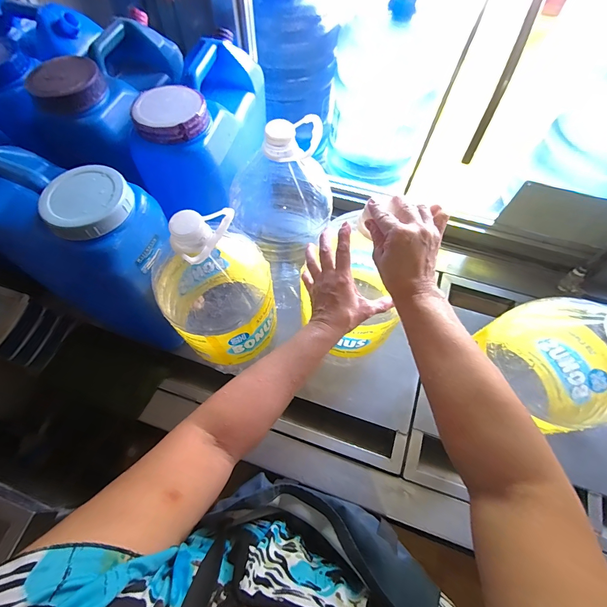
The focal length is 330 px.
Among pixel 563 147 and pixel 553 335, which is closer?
pixel 553 335

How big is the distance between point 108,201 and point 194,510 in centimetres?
41.2

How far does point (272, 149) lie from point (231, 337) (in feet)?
0.98

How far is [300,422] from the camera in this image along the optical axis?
755mm

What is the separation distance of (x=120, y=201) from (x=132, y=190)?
0.04 metres

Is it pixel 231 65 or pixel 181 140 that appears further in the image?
pixel 231 65

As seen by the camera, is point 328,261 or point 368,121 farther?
point 368,121

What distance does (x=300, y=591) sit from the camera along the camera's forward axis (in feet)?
0.73

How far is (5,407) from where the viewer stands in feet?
2.71

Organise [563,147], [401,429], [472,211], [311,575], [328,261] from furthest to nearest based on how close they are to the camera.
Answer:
[472,211]
[563,147]
[401,429]
[328,261]
[311,575]

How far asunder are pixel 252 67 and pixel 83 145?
1.197 ft

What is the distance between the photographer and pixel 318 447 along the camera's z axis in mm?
730

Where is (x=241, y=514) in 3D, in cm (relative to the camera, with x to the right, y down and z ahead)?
(-5.1, 17.2, 25.9)

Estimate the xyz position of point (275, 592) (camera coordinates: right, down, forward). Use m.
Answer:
(-0.019, 0.197, 0.214)

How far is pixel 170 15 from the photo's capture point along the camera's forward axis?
1052 mm

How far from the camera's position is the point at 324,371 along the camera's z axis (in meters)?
0.79

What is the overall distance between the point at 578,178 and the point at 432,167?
354 millimetres

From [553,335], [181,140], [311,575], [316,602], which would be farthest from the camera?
[553,335]

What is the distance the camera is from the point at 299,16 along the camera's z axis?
0.77m

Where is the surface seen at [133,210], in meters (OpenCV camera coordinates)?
(-0.253, -0.136, 0.486)

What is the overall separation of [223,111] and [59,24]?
41.6 centimetres

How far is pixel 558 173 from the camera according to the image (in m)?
0.93

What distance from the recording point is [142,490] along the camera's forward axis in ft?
0.81
